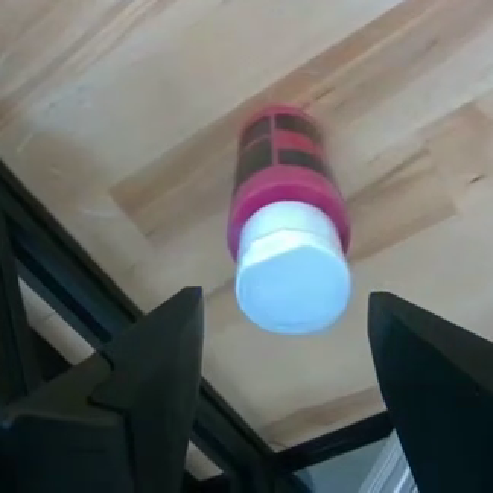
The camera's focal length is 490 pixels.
Operator: Report the depth value at the pink-banded paint bottle.
Robot: 0.118 m
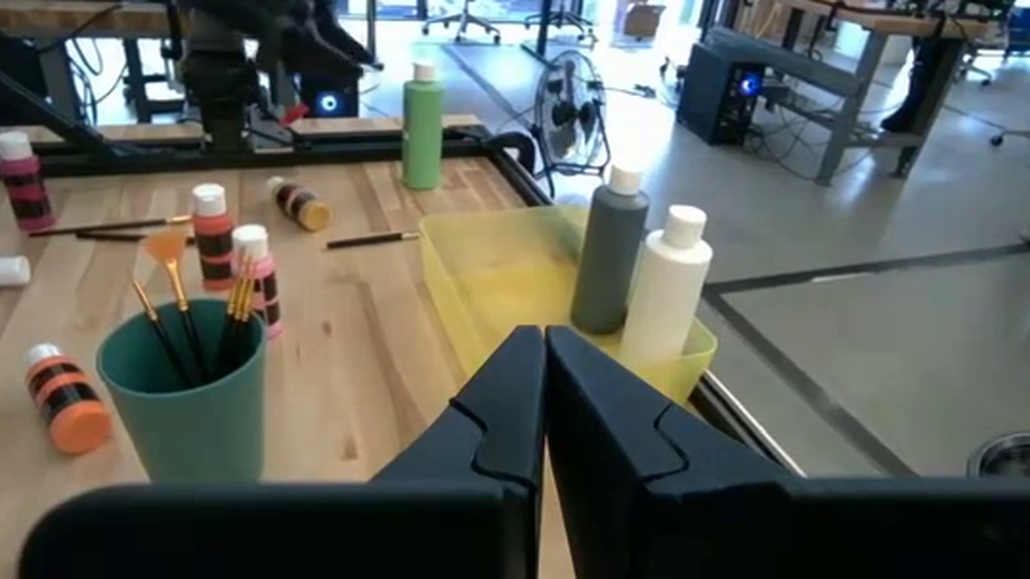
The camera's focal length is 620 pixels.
Operator: Report the depth value at the paintbrush at [150, 312].
Robot: 0.363 m
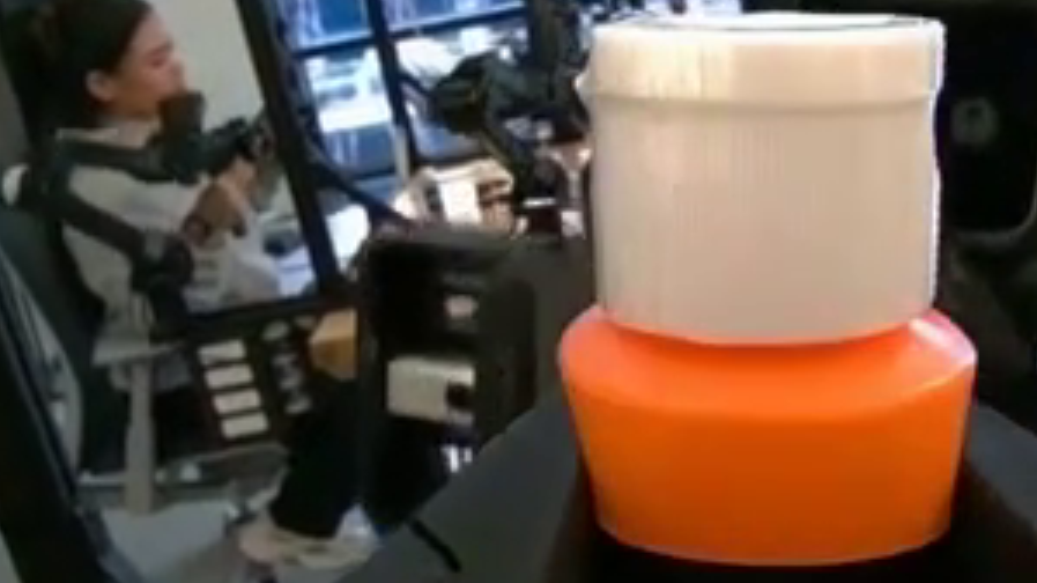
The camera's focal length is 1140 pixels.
Operator: Report the depth value at the white cap at [761, 112].
Robot: 0.077 m
